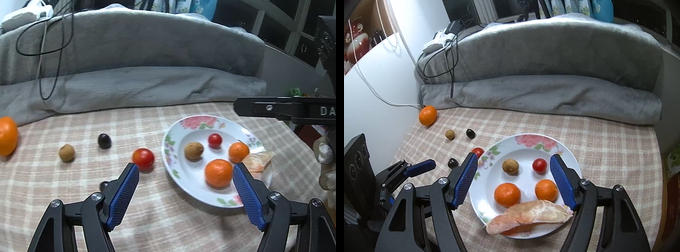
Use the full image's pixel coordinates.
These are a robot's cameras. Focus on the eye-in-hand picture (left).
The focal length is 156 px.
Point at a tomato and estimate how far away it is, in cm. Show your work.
Location: (143, 158)
Edges: (135, 150), (152, 168)
Apparent span = sqrt((152 - 135)^2 + (168 - 150)^2) = 25 px
Real span: about 3.4 cm
Distance = focal length * real span / apparent span = 156 * 3.4 / 25 = 21.2 cm
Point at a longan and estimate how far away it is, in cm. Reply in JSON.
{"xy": [66, 153], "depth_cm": 17.5}
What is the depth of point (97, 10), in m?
0.211
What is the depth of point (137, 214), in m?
0.158
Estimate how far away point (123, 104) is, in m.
0.300
